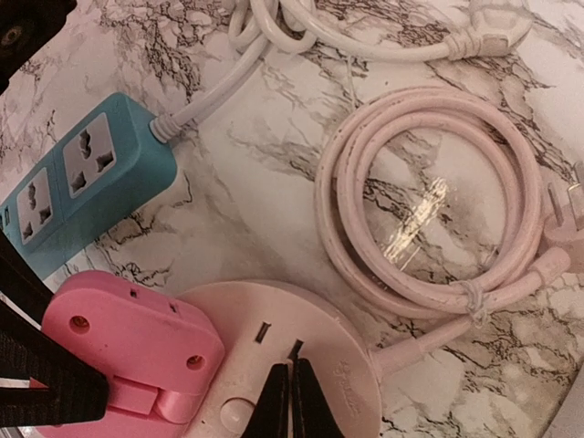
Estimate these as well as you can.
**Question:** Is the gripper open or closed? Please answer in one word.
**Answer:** Open

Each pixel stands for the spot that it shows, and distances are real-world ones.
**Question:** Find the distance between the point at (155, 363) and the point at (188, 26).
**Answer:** 7.5 in

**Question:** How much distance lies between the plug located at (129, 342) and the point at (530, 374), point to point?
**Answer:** 6.3 in

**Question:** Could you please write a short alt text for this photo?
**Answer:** A pink device with a coiled cord and a power strip lie on a marble-patterned surface near black gripper fingers.

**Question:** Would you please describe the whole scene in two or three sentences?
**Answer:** A rounded pink device sits on a white marble-patterned surface with dark veins, and its pale pink cord is looped into a coil. A blue power strip with white socket panels lies to the left, with its white cable bundled at the top. Black gripper parts reach into view from the left and bottom edges.

